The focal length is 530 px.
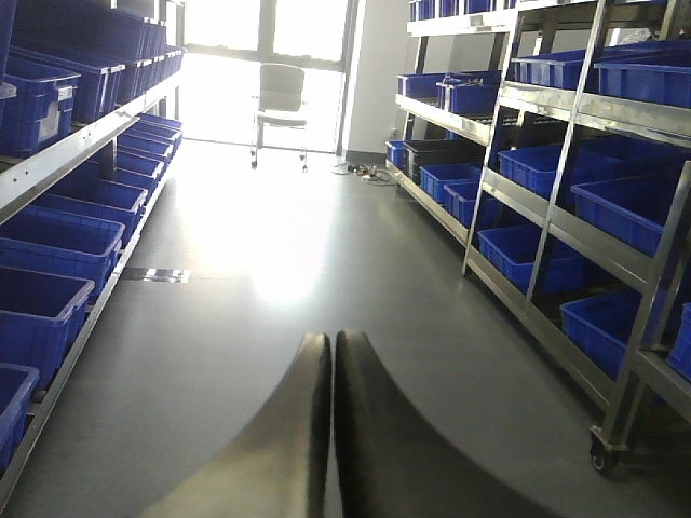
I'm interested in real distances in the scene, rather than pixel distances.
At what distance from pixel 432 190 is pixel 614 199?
1661 millimetres

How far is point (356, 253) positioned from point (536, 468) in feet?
5.28

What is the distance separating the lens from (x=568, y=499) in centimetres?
137.7

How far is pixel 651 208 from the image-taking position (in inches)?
71.49

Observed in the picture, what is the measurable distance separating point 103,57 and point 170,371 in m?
1.06

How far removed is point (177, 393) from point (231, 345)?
1.031 feet

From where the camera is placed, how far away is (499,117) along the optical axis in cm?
254.2

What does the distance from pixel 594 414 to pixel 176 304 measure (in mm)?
1559

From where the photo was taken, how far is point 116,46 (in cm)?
193.5

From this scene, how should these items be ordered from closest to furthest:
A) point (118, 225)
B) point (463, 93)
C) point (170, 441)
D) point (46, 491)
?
point (46, 491)
point (170, 441)
point (118, 225)
point (463, 93)

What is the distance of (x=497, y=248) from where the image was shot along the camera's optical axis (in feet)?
7.92

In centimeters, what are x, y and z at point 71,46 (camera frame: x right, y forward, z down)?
(-90.7, 186.2, -65.4)

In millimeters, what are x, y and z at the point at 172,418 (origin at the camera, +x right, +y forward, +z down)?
(-453, 1505, 516)

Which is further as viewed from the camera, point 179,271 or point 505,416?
point 179,271

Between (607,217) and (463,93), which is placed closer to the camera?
(607,217)

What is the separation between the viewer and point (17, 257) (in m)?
1.55

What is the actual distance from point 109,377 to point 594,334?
1.55 metres

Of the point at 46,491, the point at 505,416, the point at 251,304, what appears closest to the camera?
the point at 46,491

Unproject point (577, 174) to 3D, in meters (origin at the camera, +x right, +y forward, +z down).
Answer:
(0.912, 2.003, -0.228)

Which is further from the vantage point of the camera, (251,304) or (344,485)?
(251,304)

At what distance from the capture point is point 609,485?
1436mm

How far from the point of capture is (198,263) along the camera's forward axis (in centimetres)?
258.1

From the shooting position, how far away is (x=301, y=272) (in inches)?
102.55
